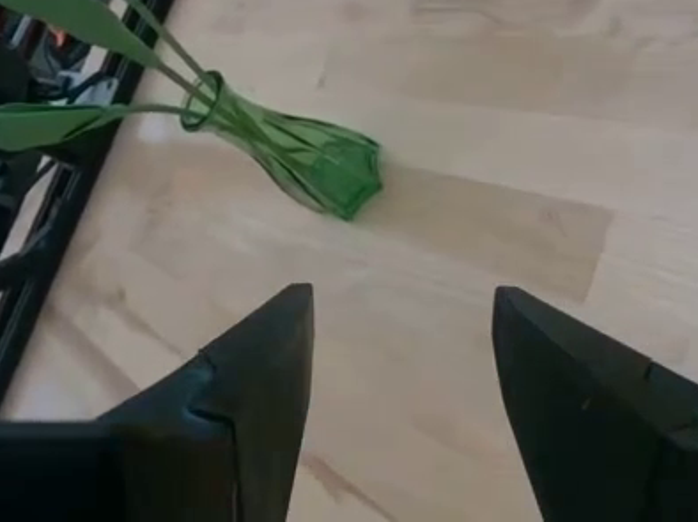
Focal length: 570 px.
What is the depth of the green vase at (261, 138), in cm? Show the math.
True size ≈ 13.4 cm
Edge pixels: (183, 105), (379, 190)
Size in pixels = √((379 − 183)² + (190 − 105)²) = 214 px
Distance from the camera = focal length × true size / size in pixels = 570 × 13.4 / 214 = 35.7 cm
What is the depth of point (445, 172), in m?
0.351
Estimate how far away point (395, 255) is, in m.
0.356
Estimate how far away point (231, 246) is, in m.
0.463
